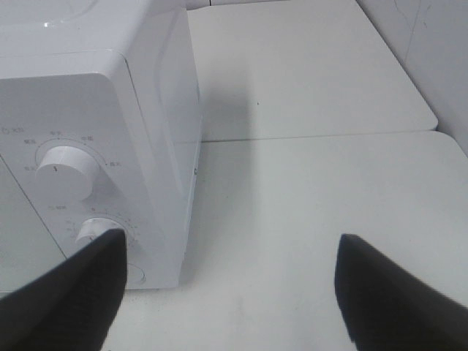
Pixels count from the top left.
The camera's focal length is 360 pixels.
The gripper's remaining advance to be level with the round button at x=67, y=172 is 117 mm.
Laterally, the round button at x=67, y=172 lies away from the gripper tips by 103 mm to the left.
